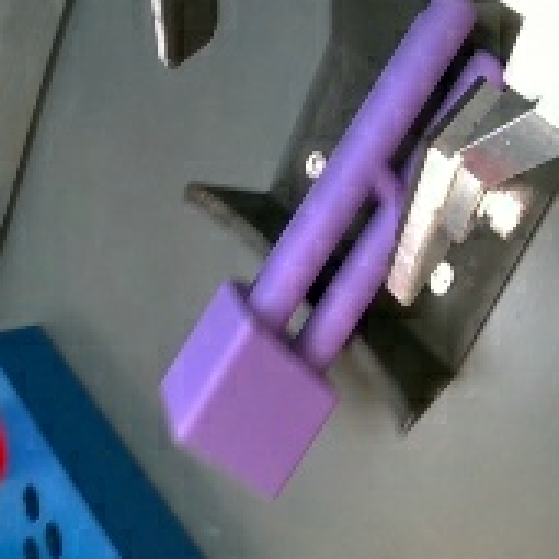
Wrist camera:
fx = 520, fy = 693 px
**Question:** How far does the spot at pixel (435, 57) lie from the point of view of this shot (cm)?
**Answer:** Estimated at 17.8 cm.

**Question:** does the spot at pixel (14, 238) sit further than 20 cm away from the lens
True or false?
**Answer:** true

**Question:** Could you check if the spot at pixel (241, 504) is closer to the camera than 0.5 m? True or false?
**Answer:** true

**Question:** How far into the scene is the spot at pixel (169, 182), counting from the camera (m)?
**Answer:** Its depth is about 0.331 m.

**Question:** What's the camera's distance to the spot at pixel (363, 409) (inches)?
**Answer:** The camera is 10.7 in from the spot at pixel (363, 409).

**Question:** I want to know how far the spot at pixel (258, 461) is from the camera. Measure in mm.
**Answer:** The depth is 195 mm.

